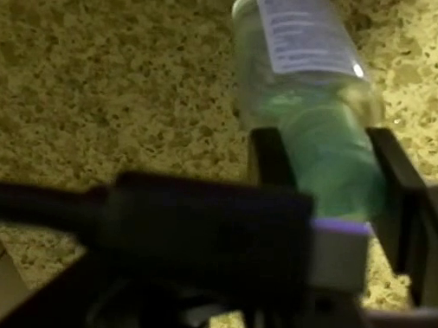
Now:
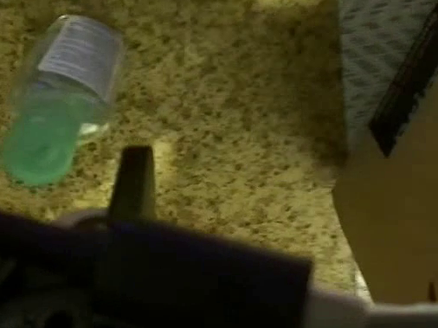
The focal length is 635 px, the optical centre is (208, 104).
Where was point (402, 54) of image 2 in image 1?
out of view
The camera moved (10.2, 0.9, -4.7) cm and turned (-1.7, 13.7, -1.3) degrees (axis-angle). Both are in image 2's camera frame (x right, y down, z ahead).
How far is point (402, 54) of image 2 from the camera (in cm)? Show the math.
In image 1: out of view, so can't triangulate
Depth ≈ 31.5 cm
